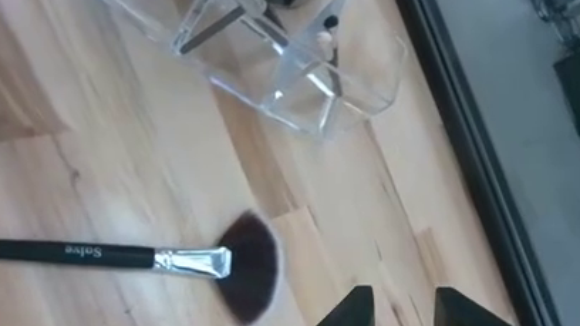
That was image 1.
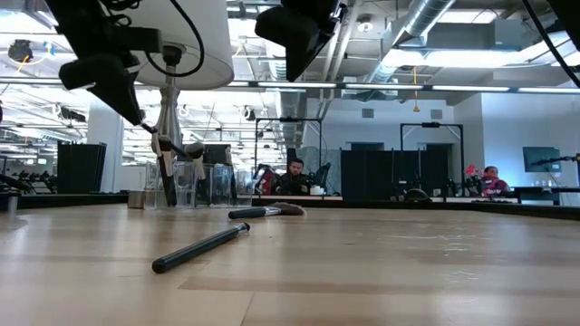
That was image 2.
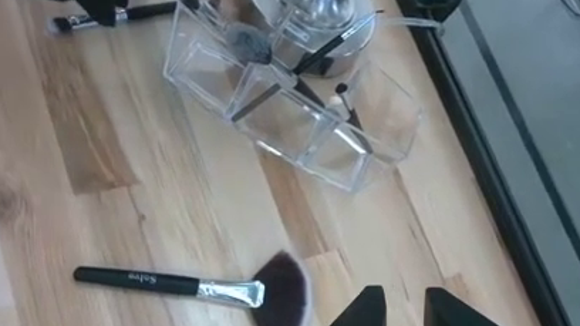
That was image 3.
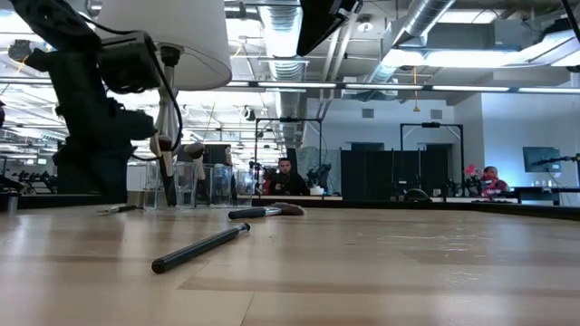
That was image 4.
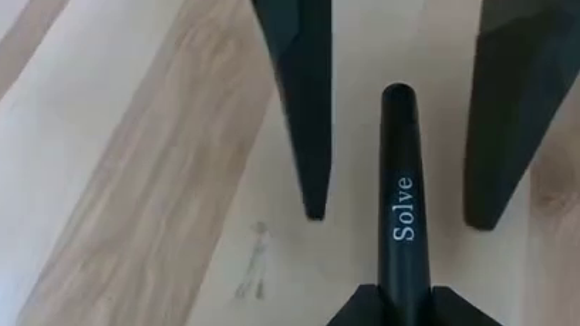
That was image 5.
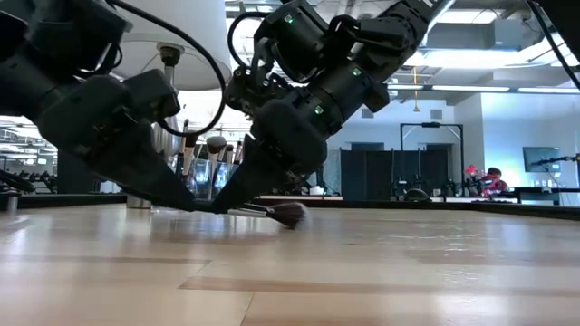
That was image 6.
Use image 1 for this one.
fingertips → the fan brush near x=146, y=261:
19.2 centimeters
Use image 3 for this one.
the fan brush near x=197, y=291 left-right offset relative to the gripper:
left: 11.9 centimeters
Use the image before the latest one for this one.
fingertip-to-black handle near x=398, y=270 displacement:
left: 0.2 centimeters; up: 1.1 centimeters; back: 0.5 centimeters
